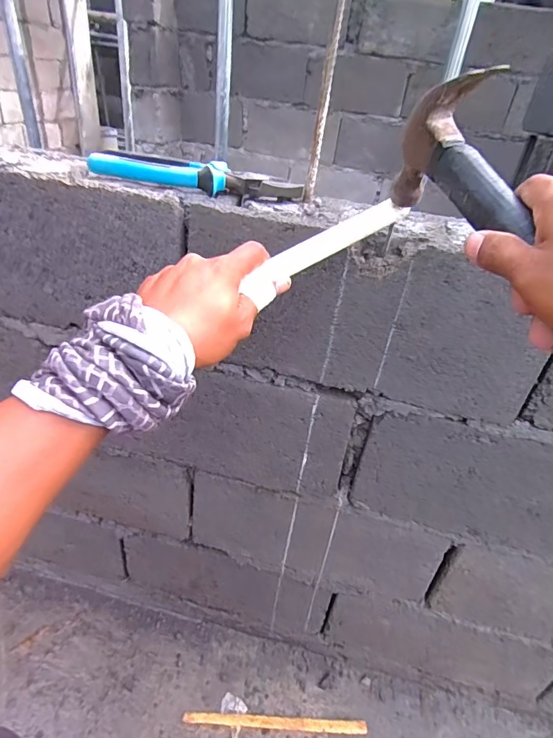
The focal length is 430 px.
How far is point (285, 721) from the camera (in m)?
0.775
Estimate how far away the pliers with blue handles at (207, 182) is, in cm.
47.7
